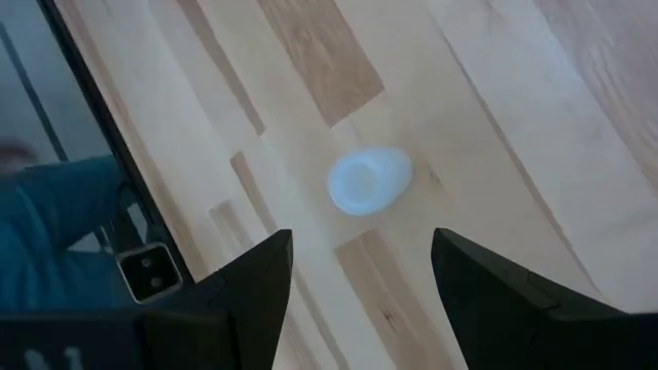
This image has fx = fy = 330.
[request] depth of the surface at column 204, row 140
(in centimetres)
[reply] I'd say 27.5 cm.
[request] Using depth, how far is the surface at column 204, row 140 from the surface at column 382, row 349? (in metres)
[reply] About 0.214 m apart.
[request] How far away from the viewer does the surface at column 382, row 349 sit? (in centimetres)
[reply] It's roughly 23.7 cm from the lens.
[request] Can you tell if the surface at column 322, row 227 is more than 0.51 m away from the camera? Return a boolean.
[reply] false
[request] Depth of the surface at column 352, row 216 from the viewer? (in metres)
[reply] About 0.231 m.
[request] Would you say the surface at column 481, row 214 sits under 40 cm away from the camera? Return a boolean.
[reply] true
